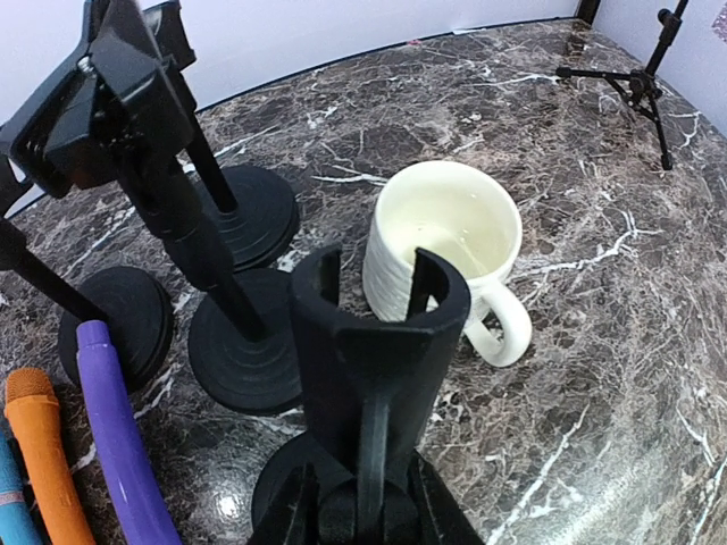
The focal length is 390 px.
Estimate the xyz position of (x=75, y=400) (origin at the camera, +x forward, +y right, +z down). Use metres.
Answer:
(0.250, -0.227, 0.103)

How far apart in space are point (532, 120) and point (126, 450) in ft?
1.601

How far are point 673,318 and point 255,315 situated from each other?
0.356 metres

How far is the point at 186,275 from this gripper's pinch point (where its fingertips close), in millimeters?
118

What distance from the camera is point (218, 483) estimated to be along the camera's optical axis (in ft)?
0.744

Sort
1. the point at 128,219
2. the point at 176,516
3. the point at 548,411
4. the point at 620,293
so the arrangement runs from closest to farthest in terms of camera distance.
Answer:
1. the point at 176,516
2. the point at 548,411
3. the point at 620,293
4. the point at 128,219

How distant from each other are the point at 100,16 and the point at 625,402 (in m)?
0.375

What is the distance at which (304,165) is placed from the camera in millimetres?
356

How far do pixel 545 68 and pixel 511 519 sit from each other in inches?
21.10

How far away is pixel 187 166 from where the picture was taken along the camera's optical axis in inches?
14.20

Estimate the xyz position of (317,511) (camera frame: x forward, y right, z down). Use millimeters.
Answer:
(70, -8, 49)

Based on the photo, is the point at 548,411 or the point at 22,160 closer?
the point at 22,160

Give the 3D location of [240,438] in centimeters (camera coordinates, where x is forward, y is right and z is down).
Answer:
(24.2, -7.8, 11.2)

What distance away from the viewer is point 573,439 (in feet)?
0.766

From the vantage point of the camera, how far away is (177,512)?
0.215 meters

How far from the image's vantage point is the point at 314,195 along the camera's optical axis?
0.337m

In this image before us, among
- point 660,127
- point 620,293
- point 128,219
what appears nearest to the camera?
point 620,293

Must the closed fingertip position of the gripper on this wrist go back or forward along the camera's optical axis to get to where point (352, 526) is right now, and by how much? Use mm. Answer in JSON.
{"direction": "back", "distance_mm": 27}

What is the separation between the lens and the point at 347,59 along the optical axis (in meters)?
0.444

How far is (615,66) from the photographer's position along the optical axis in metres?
0.472

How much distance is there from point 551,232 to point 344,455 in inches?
11.88

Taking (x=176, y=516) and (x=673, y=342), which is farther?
(x=673, y=342)

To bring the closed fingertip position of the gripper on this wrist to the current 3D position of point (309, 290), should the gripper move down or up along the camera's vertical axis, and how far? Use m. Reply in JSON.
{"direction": "up", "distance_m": 0.051}

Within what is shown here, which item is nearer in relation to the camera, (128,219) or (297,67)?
(128,219)

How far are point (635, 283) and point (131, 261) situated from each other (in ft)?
1.497

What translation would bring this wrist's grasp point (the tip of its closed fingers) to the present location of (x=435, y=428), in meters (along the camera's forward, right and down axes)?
(0.152, 0.052, 0.050)

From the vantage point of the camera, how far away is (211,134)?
38.4 cm
